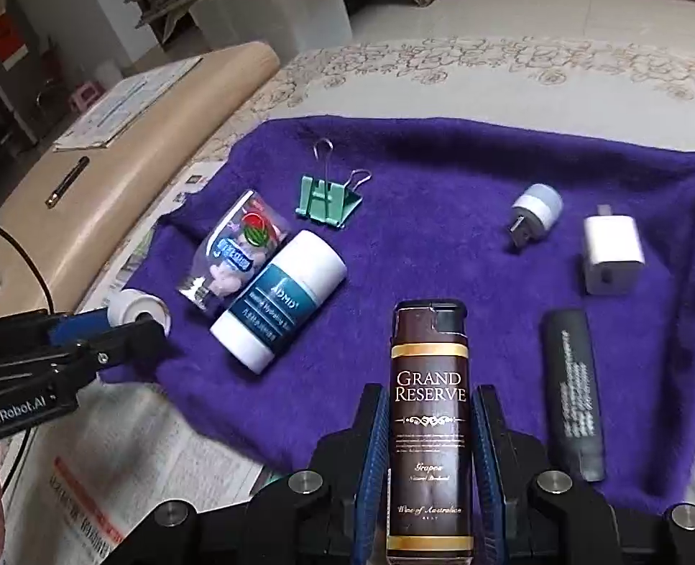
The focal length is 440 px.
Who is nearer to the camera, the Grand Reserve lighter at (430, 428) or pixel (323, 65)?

the Grand Reserve lighter at (430, 428)

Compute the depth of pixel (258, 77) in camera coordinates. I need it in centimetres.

about 49.7 centimetres

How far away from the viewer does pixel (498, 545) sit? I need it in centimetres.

about 6.4 centimetres

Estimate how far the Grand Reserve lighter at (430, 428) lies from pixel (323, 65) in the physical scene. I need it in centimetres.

about 47.3 centimetres

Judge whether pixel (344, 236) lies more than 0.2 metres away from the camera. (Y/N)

Y

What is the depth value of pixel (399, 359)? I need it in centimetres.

about 12.1 centimetres

